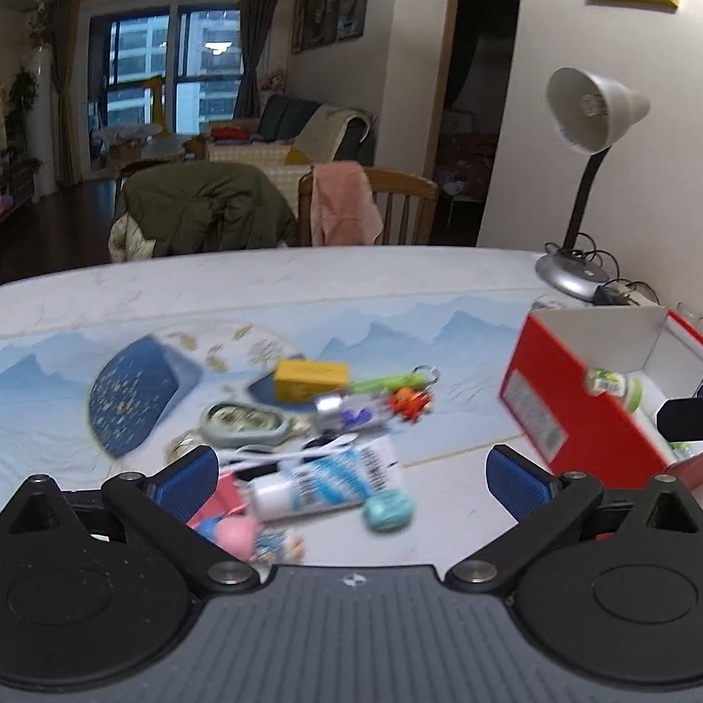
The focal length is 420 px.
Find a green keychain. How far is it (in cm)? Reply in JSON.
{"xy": [424, 376], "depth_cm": 43.9}
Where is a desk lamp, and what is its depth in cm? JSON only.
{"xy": [594, 109], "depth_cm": 48.2}
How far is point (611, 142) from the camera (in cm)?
46.8
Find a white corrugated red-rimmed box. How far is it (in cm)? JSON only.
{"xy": [575, 429], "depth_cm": 32.6}
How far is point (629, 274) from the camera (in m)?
0.828
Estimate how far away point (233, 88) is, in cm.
393.4
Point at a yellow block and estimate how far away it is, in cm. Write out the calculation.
Pixel: (300, 381)
Opposite edges: (274, 380), (348, 380)
Apparent span = 348 - 274 = 74 px
True span ~ 7.1 cm
Depth = focal length * true span / apparent span = 420 * 7.1 / 74 = 40.3 cm
